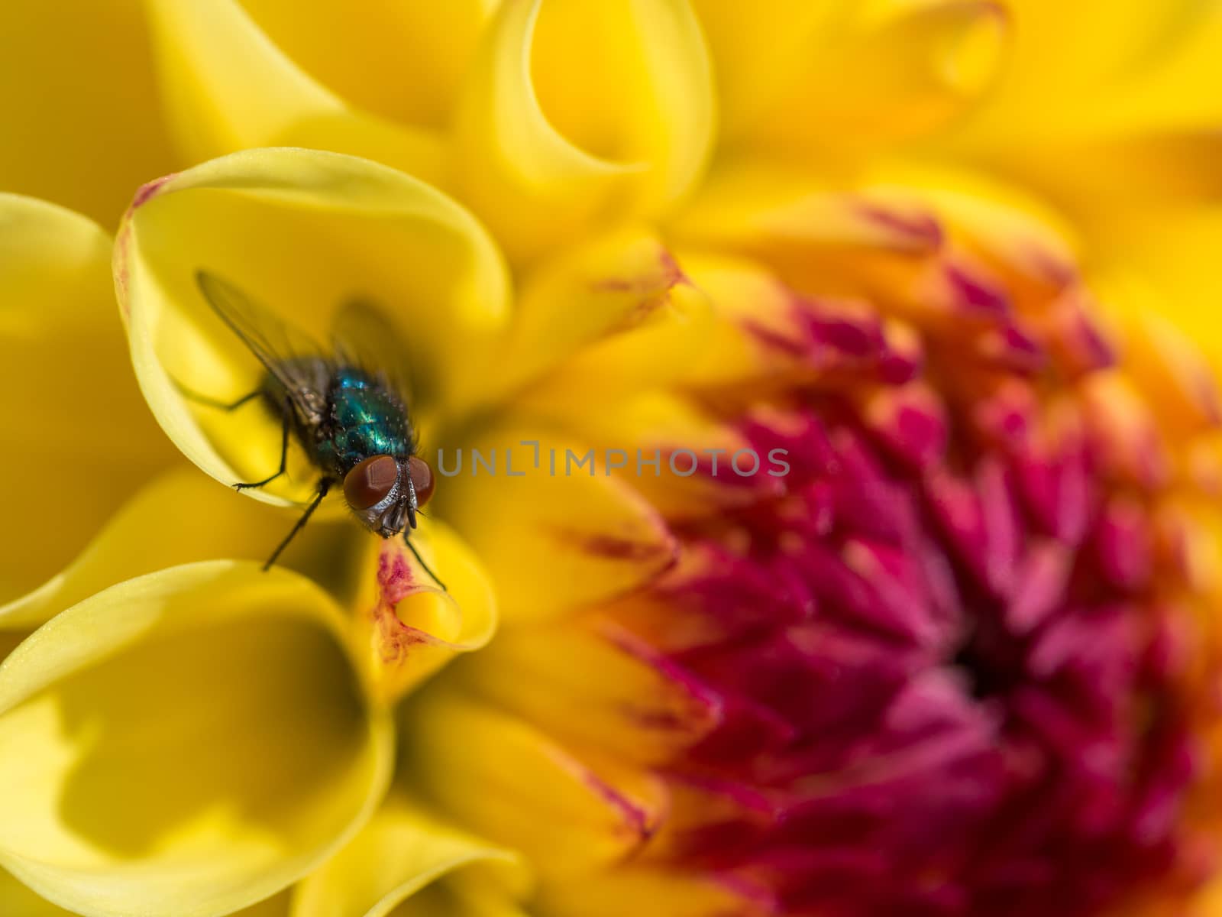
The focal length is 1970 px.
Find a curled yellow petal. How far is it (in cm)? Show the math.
Position in the image: (299, 281)
Edge pixels: (130, 325), (493, 244)
Span in pixels = √((493 - 130)² + (325 - 244)²) = 372 px
Real span ≈ 1.1 cm
Depth = focal length × real span / span in pixels = 1970 × 1.1 / 372 = 5.8 cm
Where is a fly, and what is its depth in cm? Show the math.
Position in the image: (333, 413)
Edge pixels: (205, 270), (443, 588)
Span in pixels = √((443 - 205)² + (588 - 270)²) = 397 px
Real span ≈ 1.3 cm
Depth = focal length × real span / span in pixels = 1970 × 1.3 / 397 = 6.5 cm
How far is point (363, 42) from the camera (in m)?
0.063
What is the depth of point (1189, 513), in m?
0.078
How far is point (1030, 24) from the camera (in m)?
0.071
